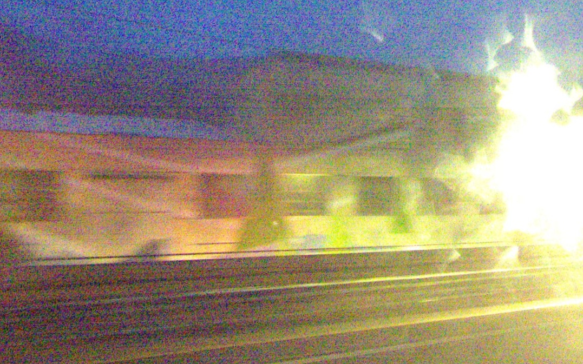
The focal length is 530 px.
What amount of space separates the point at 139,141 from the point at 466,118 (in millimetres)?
22405

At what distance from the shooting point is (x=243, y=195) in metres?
33.0

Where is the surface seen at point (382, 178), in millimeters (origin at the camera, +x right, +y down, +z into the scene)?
(6295, -236, 36371)

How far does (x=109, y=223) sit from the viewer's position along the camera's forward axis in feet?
101

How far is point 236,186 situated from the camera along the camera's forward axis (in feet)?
108

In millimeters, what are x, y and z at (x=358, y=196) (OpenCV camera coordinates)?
(4526, 937, 35579)

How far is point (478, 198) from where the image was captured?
126ft

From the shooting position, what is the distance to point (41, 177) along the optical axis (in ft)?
98.0

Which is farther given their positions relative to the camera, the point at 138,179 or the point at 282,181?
the point at 282,181

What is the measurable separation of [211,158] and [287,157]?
15.0 ft

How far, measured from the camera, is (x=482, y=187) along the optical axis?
38867 millimetres

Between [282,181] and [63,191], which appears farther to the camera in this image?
[282,181]

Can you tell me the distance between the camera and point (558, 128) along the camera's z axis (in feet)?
170

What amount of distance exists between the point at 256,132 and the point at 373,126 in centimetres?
783

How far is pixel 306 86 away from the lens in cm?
3414

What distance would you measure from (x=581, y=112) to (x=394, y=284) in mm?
53089

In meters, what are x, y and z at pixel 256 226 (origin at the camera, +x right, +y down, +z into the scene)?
(-2.04, 2.61, 33.36)

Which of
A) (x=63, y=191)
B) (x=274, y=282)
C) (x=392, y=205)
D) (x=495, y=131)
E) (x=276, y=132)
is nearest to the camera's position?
(x=274, y=282)

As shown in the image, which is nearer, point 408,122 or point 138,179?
point 138,179

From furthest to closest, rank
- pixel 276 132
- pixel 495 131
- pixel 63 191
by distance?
pixel 495 131 → pixel 276 132 → pixel 63 191

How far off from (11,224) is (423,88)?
2587cm

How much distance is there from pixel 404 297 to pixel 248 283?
104 inches

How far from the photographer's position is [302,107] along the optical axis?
112 feet
